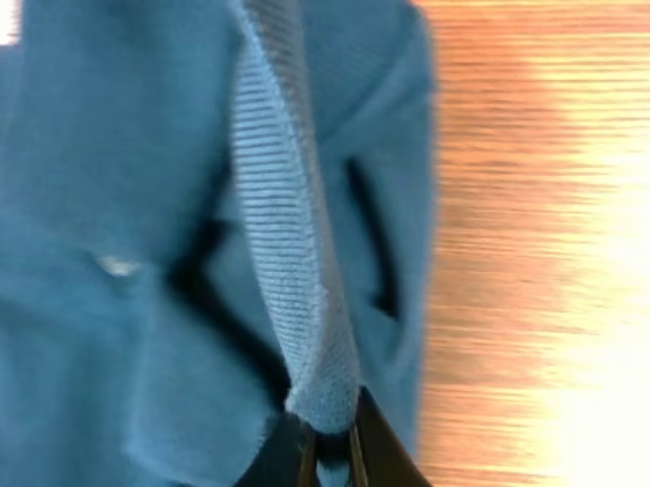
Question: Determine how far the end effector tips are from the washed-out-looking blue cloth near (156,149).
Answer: About 117 millimetres.

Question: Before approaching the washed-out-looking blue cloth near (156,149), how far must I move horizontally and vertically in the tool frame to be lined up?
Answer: Left 68 millimetres; up 35 millimetres.

